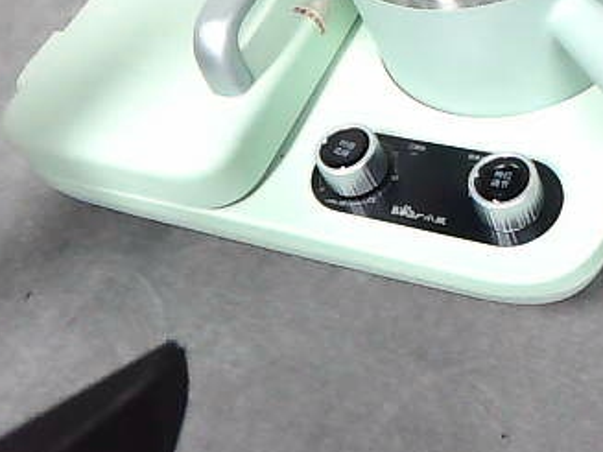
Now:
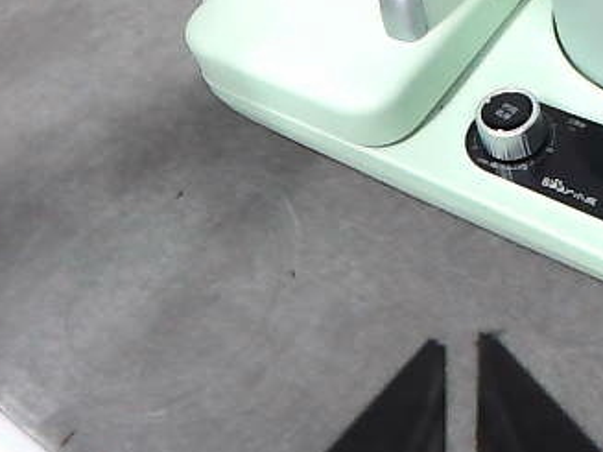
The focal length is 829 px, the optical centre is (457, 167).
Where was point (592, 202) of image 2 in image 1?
[443, 221]
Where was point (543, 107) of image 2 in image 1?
[380, 138]
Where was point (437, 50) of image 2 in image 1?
[267, 99]
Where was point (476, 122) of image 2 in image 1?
[318, 164]
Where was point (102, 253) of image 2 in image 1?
out of view
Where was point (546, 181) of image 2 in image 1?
[396, 209]
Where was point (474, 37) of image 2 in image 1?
[304, 81]
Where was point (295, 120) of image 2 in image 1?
[136, 196]
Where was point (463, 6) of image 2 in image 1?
[286, 52]
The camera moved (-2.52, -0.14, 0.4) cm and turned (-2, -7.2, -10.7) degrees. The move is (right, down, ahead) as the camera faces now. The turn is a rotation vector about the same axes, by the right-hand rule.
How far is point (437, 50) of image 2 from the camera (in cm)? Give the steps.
Match in image 1: (267, 99)
Lens distortion: small
Corrected for the turn = (267, 99) rotated by (2, 7.2, 10.7) degrees = (391, 47)
Disparity in x = 391 − 437 = -46 px
Pixels from centre = 391 − 457 = -66 px
Depth = (focal length × move right − pixels from centre × move ahead) ÷ disparity = (829 × (-2.52) − (-66) × 0.4) ÷ (-46) = (-2089.08 − (-26.4)) ÷ (-46) = -2062.68 ÷ (-46) = 44.8 cm
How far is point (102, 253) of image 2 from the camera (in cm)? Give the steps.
Match in image 1: out of view, so can't triangulate
Depth by eye ≈ 51.8 cm
